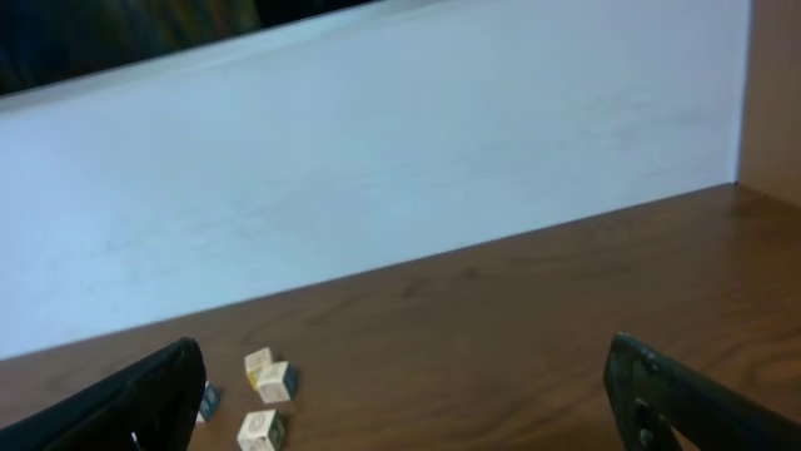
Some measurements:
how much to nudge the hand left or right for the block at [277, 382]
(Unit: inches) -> With respect to the gripper tips, the lateral displacement of the block at [277, 382] is 5.1 in left.
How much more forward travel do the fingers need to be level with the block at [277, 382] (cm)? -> The forward distance from the fingertips along the tool axis to the block at [277, 382] is 25.0 cm.
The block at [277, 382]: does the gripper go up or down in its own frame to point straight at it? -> For pointing at the block at [277, 382], the required vertical shift in the gripper's own frame is down.
